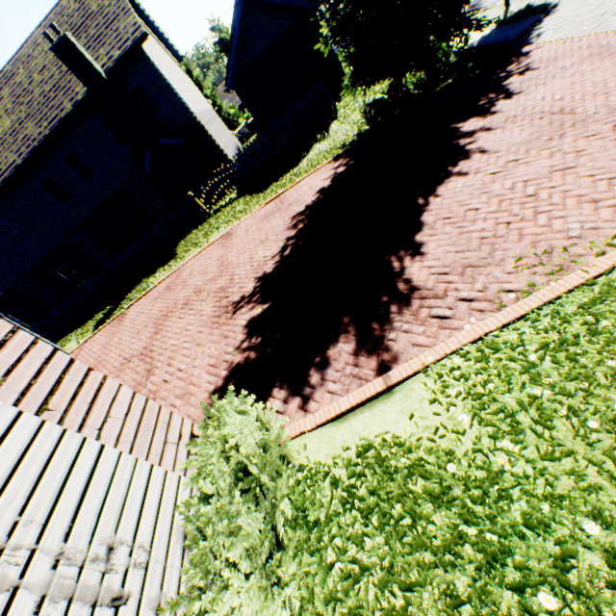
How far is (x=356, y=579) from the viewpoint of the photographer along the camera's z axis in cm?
216

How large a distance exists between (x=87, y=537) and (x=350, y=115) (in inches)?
616

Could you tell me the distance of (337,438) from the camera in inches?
143

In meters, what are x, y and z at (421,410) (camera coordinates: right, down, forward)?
(1.24, 1.12, 3.38)

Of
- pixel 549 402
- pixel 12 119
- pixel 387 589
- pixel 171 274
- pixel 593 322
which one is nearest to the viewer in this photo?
pixel 387 589

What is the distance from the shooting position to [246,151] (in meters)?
14.7

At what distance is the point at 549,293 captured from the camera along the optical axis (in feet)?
11.6

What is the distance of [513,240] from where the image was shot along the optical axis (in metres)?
4.43

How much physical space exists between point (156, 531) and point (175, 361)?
16.4ft

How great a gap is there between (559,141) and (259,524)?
754cm

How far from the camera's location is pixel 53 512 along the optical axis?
2.12 meters

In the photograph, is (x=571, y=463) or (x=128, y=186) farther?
(x=128, y=186)

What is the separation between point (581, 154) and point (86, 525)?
309 inches

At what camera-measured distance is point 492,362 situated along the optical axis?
335 centimetres

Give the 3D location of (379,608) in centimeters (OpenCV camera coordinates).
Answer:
(50, 208, 213)

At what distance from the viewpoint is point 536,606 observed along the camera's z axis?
1.75 m

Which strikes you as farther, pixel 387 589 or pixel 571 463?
pixel 571 463

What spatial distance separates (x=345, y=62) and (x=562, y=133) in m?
24.8

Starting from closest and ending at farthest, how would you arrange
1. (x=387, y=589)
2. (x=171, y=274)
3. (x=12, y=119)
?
(x=387, y=589)
(x=171, y=274)
(x=12, y=119)

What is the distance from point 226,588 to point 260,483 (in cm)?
77

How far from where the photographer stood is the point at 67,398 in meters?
3.17

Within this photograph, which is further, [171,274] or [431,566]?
[171,274]

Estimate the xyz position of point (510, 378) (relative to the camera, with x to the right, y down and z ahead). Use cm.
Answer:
(204, 71, 310)
